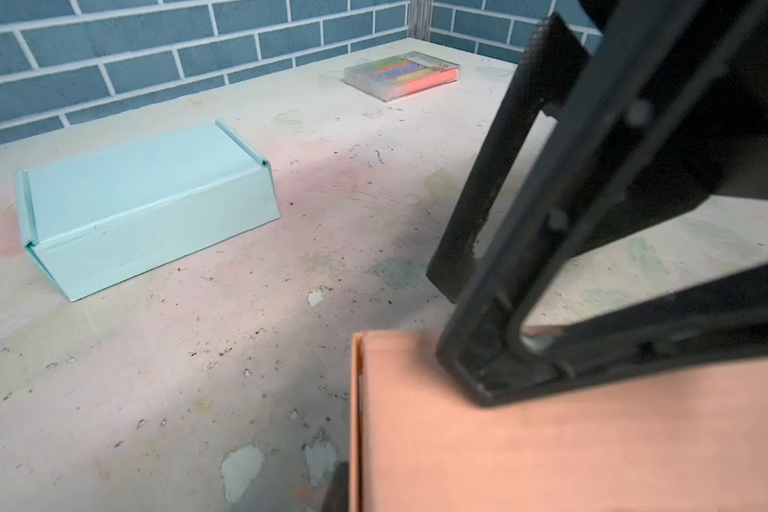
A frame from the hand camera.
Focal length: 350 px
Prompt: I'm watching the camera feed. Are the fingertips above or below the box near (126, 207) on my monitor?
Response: below

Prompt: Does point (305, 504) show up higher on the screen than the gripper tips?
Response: no

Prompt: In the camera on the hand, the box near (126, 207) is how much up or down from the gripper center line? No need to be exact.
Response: up 2 centimeters

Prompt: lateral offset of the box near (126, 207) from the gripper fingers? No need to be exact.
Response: left 15 centimeters

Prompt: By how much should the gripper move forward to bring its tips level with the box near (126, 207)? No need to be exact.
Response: 16 centimeters

